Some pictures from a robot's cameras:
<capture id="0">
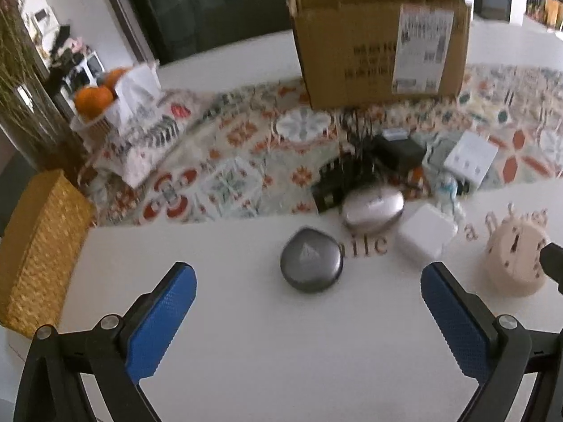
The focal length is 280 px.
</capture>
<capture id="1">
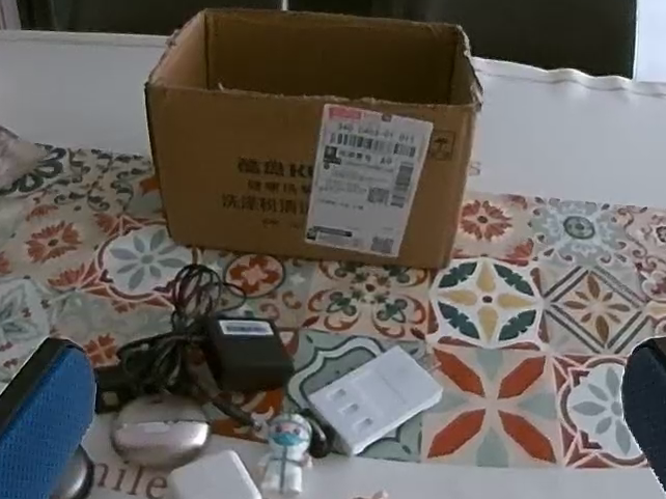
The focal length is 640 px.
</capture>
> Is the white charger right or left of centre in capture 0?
right
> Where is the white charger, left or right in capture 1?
left
